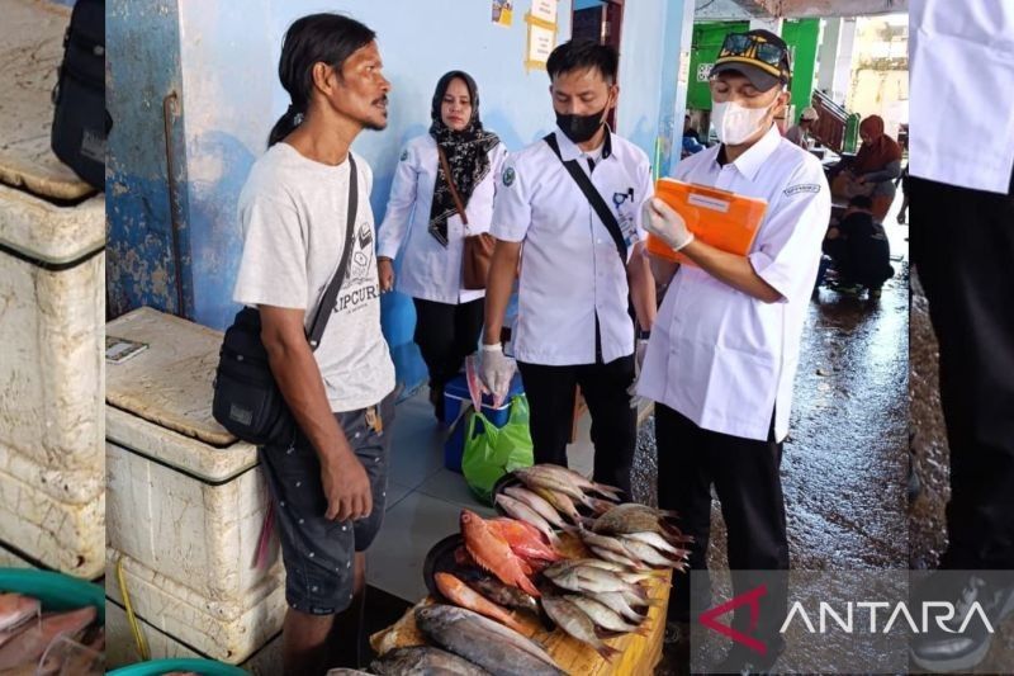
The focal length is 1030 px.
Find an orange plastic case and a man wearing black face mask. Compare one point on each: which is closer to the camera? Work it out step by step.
Orange plastic case: pixel (710, 217), depth ~ 242.4 cm
Man wearing black face mask: pixel (573, 269), depth ~ 288.8 cm
Compare the depths: 242.4 < 288.8
Answer: orange plastic case
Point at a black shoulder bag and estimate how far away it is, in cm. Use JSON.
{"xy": [252, 368], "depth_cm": 228.4}
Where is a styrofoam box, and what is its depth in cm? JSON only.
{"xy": [184, 496], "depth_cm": 235.6}
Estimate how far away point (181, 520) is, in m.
2.36
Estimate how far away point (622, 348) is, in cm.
295.5
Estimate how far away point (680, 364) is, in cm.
264.2
